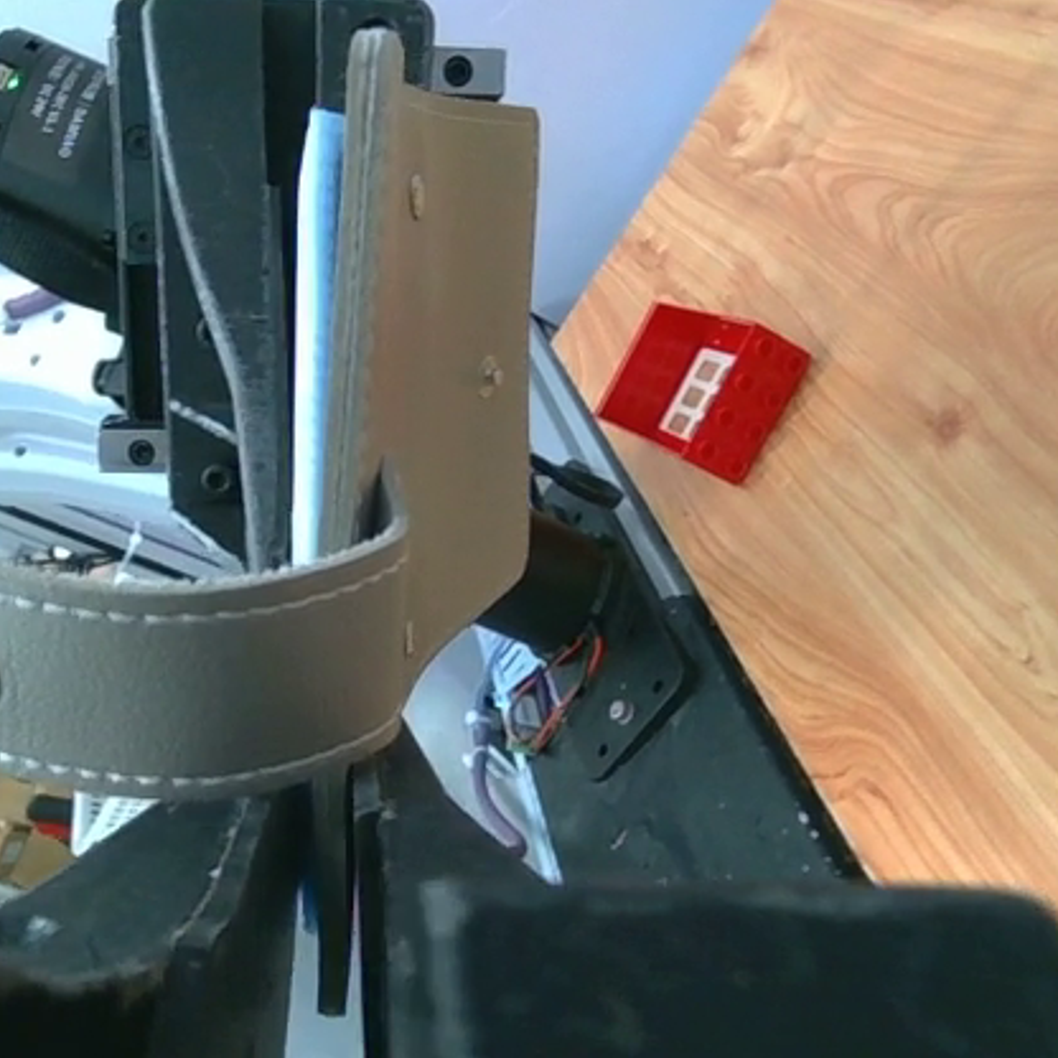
narrower than 2cm, the red block near <710, 377>?
[A] Yes [B] No

[B]

depth of the grey snap strap near <164, 690>
[A] 3.0cm [B] 9.3cm [C] 5.3cm

[B]

